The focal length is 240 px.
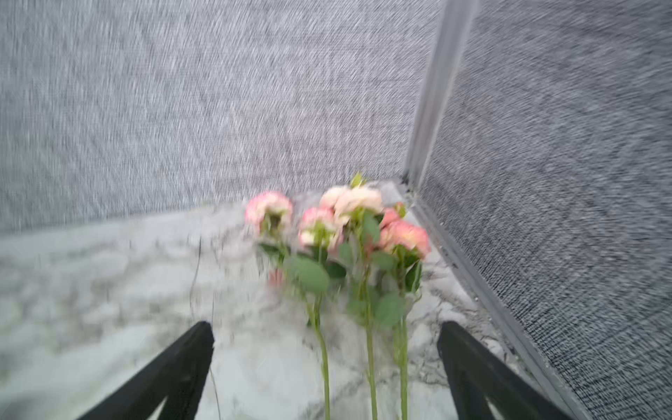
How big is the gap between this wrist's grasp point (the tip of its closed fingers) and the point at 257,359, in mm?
233

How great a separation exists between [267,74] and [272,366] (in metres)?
0.37

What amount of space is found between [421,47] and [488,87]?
4.75 inches

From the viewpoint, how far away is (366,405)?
246 millimetres

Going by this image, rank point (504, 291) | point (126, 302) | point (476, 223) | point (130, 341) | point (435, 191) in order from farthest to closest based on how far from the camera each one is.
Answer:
point (435, 191)
point (476, 223)
point (504, 291)
point (126, 302)
point (130, 341)

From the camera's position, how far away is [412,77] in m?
0.39

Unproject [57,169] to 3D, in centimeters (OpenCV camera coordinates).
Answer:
(-46.0, -5.5, 39.7)

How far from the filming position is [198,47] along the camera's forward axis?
336 millimetres

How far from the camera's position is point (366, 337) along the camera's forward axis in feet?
0.97

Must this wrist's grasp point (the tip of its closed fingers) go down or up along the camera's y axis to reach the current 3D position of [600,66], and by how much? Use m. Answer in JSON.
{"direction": "up", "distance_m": 0.181}

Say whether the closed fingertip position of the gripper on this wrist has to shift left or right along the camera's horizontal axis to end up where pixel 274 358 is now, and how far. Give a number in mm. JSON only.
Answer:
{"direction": "left", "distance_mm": 64}

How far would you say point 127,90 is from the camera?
35.5cm

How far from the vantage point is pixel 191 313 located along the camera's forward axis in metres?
0.32

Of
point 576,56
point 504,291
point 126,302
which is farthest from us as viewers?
point 504,291

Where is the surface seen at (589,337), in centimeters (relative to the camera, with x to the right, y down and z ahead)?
(30.2, 14.4, 27.1)

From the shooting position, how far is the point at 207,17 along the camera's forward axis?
12.39 inches

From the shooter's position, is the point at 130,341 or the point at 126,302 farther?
the point at 126,302

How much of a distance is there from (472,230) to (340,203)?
0.860 ft

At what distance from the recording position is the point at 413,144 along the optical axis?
1.497 feet

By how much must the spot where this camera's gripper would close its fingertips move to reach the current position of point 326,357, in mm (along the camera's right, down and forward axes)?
(-2, 119, 183)

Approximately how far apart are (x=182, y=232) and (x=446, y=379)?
445 mm

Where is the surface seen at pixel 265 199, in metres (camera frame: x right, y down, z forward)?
(-0.101, -0.007, 0.381)

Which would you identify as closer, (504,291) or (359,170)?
(504,291)

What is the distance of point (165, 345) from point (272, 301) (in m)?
0.13

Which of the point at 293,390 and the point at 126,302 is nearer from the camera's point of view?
the point at 293,390

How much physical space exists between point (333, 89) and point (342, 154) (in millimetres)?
111

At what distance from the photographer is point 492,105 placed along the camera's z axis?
1.200 ft
